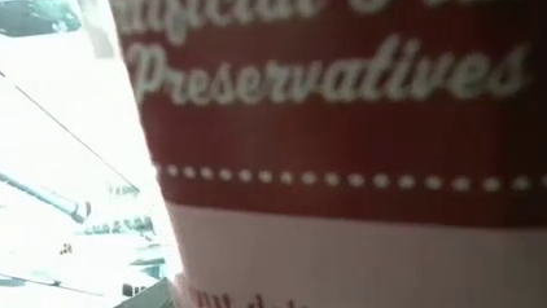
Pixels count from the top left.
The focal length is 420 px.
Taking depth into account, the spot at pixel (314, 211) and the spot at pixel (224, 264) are 14 mm apart.
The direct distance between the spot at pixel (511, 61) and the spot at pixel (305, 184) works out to 25 mm.
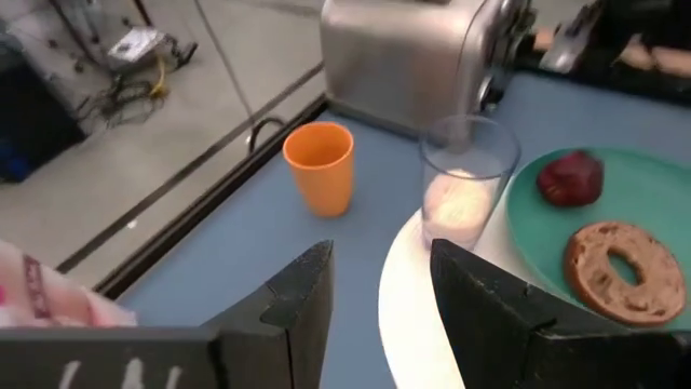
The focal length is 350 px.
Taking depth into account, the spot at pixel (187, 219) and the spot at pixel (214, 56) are 2411 mm apart.
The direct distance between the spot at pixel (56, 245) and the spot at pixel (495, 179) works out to 1831 mm.
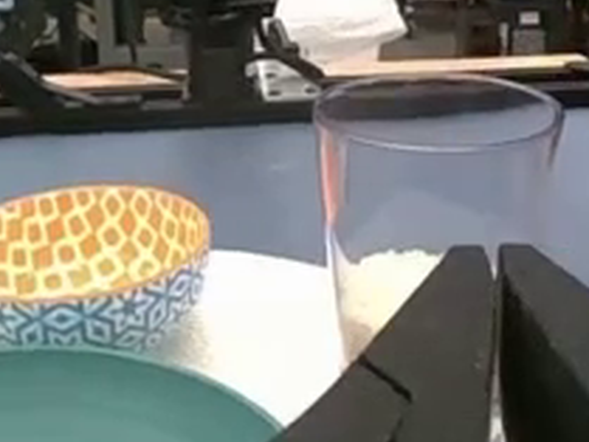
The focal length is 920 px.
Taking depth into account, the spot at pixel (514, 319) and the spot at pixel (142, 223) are 385 mm apart.
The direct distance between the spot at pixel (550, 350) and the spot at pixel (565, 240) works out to 465 mm.
